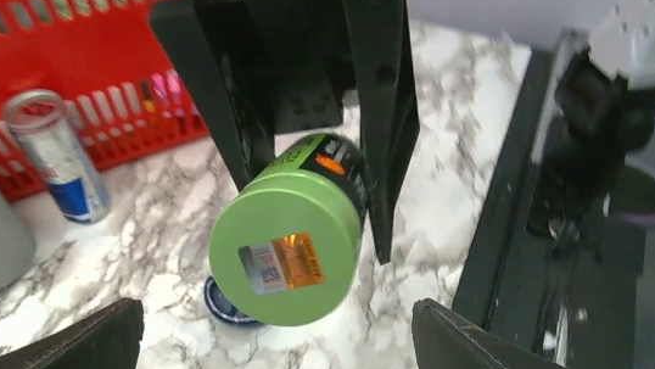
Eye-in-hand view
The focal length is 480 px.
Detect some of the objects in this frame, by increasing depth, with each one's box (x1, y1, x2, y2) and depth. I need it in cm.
silver blue can: [4, 89, 111, 223]; 40.7 cm
dark blue round lid: [205, 276, 262, 326]; 43.8 cm

